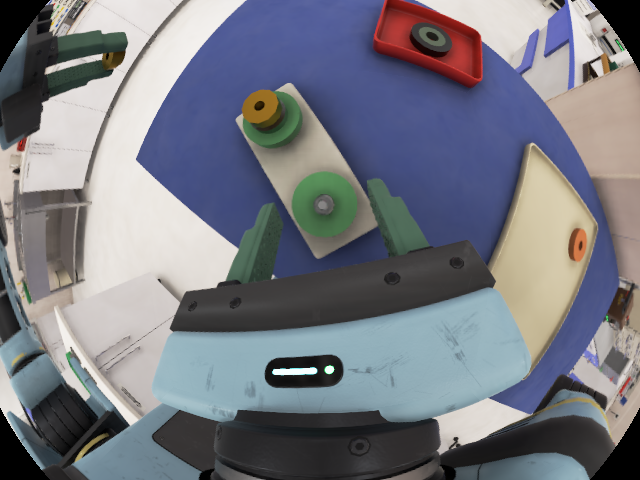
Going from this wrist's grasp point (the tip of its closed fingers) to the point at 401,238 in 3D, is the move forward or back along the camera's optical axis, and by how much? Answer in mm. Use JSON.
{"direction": "back", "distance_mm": 63}

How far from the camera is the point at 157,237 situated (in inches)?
50.57

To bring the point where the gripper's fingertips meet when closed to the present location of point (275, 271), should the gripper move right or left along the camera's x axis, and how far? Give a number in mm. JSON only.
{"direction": "left", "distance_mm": 51}

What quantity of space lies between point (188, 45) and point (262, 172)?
1.95m

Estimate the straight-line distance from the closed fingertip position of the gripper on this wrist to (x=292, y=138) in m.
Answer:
0.07

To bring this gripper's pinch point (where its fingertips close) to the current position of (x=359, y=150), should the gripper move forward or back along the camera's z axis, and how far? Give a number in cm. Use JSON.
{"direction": "forward", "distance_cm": 5.3}

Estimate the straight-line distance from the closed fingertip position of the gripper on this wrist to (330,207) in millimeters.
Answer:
13

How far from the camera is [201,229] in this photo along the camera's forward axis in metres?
1.22

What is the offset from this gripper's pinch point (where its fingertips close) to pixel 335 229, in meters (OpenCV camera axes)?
(0.010, 0.018, 0.020)

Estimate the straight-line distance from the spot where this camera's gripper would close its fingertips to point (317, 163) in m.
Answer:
0.06

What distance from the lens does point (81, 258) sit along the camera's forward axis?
1551mm

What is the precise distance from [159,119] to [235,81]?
0.13 metres

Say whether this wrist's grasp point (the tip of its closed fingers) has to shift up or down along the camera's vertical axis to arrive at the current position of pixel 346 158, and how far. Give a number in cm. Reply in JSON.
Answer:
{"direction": "up", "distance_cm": 5.6}

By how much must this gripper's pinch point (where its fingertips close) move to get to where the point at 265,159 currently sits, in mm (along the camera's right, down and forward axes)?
(-54, -50, 42)

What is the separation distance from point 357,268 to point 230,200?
0.672 ft

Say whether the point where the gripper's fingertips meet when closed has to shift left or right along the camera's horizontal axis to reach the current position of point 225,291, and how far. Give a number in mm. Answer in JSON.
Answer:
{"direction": "left", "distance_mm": 36}

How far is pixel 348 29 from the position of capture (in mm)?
176

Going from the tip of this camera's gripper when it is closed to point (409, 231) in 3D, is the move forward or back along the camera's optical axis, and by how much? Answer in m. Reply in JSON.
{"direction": "back", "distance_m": 0.061}

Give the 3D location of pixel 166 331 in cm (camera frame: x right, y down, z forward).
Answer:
(-89.6, 53.4, 97.2)

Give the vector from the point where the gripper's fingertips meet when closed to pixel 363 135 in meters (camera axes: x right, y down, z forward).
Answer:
(0.042, -0.080, 0.050)
